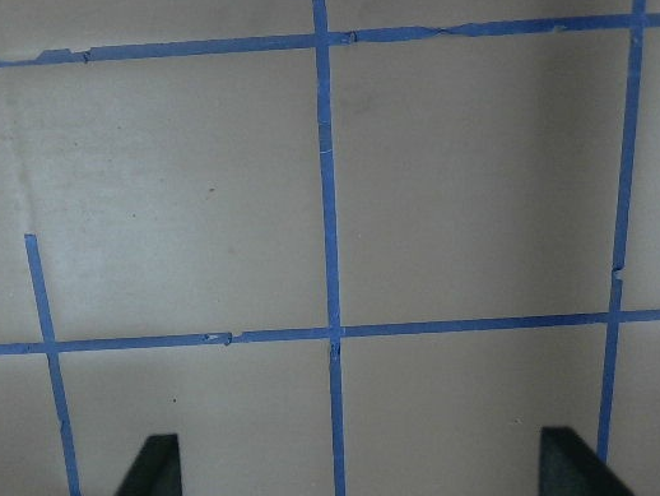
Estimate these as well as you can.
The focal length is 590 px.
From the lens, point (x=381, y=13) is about 44.1 centimetres away.
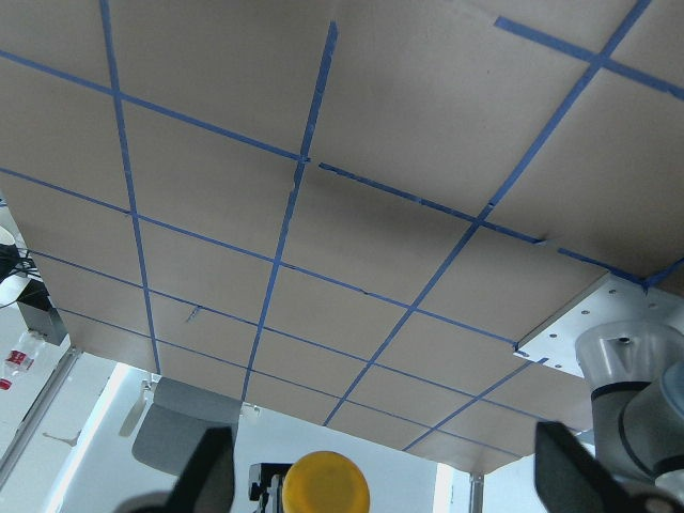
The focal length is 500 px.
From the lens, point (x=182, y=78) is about 56.9 centimetres away.
